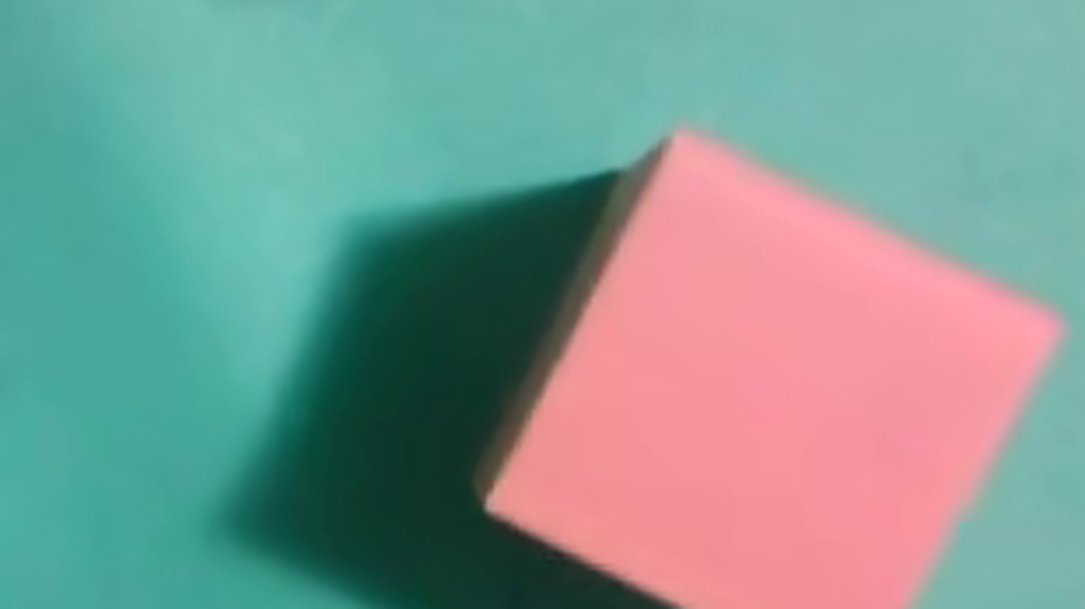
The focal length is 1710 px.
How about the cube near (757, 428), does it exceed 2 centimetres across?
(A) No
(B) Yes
B
